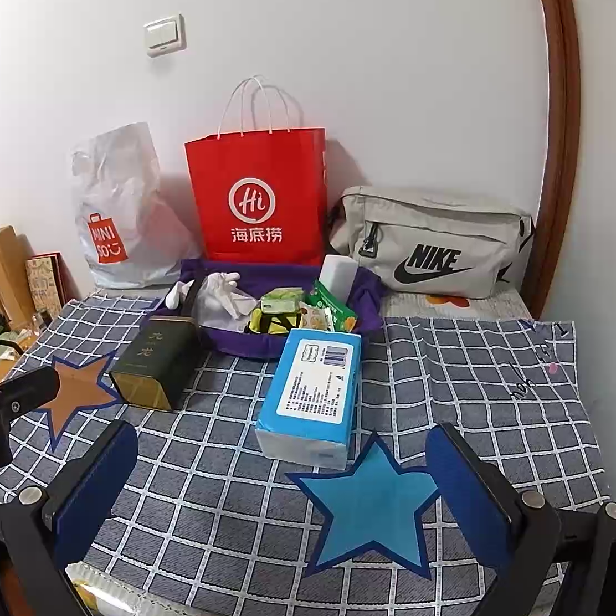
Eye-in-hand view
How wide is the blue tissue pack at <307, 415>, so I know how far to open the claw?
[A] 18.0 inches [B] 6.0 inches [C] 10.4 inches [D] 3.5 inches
D
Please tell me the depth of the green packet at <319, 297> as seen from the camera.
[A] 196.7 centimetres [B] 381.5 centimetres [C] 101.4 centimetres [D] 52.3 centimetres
D
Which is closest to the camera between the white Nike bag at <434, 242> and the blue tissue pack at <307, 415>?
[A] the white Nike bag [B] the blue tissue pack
B
